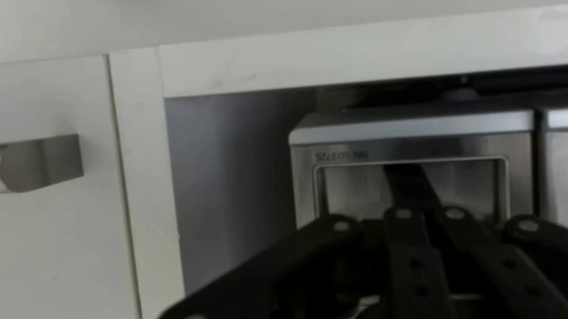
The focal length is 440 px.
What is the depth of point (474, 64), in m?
0.140
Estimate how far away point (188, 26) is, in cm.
52.6
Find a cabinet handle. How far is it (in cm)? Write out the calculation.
Pixel: (20, 166)
Edges: (2, 144), (7, 192)
Span in pixels = √((7 - 2)² + (192 - 144)²) = 48 px
True span ≈ 1.5 cm
Depth = focal length · true span / span in pixels = 440 · 1.5 / 48 = 13.8 cm
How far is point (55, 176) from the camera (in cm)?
15.3
